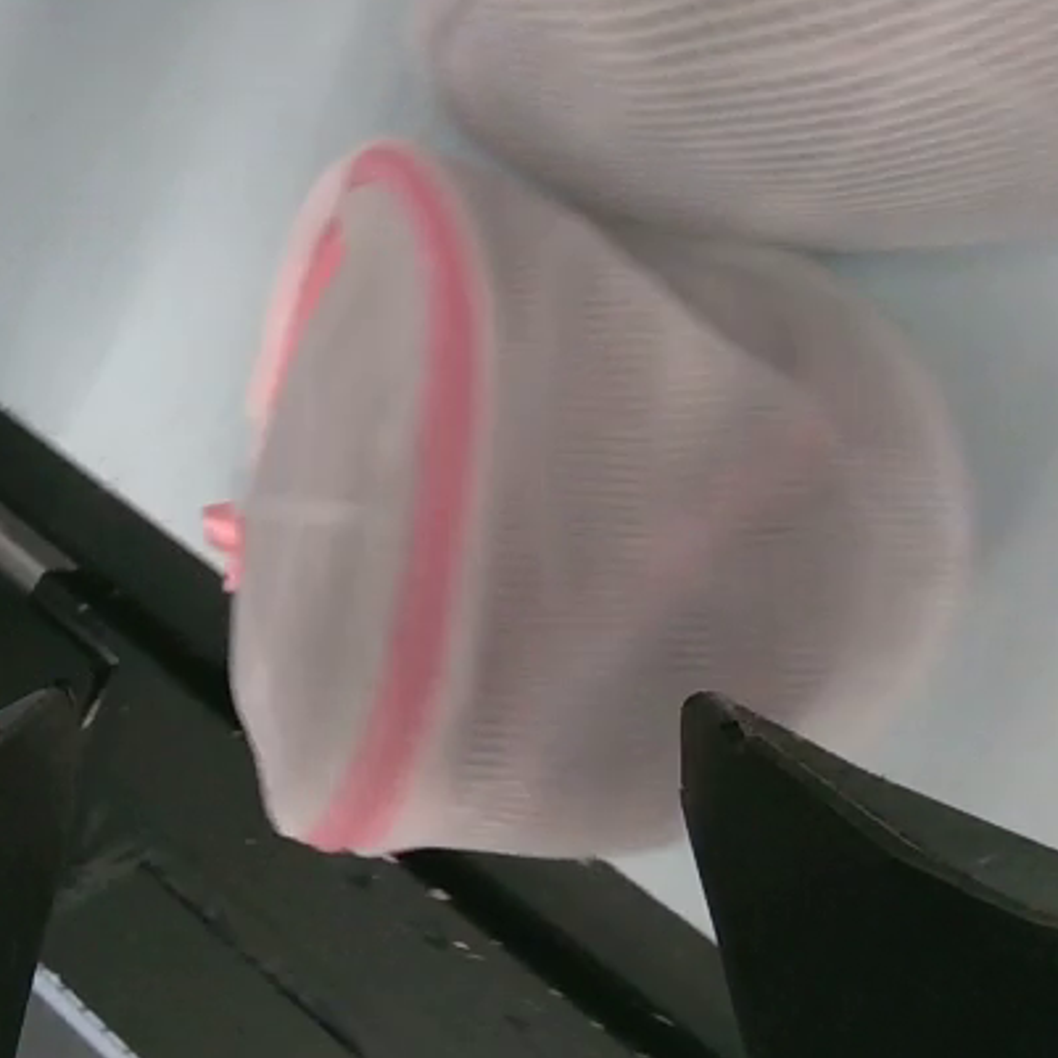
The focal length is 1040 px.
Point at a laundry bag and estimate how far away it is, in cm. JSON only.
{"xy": [579, 481], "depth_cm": 19.2}
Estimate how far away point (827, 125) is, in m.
0.172
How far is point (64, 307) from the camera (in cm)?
35.7
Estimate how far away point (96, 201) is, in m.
0.350
